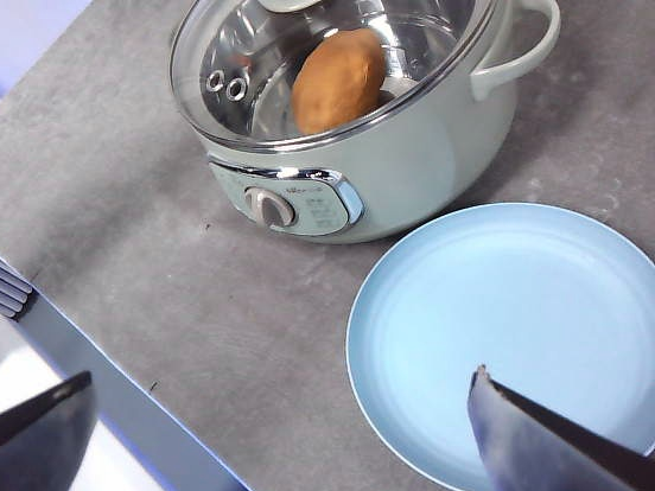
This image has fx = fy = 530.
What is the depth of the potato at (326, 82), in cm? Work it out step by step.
Actual span ≈ 7.3 cm
Opposite edges: (290, 93), (384, 66)
Apparent span = √((384 − 290)² + (93 − 66)²) = 98 px
Distance = focal length × actual span / apparent span = 530 × 7.3 / 98 = 39.5 cm
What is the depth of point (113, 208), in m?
0.583
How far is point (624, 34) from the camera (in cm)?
43.8
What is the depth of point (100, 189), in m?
0.606
